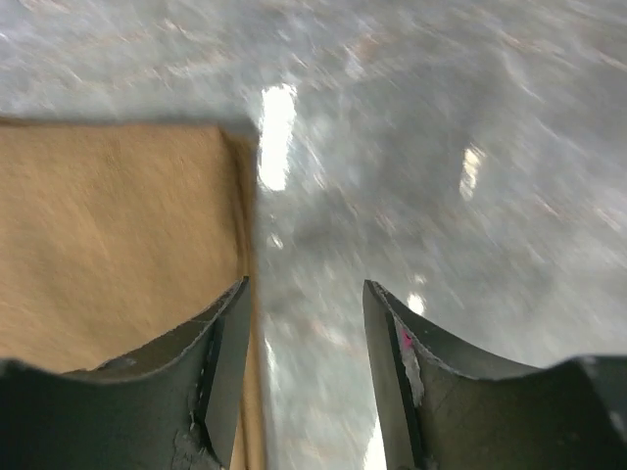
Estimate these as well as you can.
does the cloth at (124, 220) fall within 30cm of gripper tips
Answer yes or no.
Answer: yes
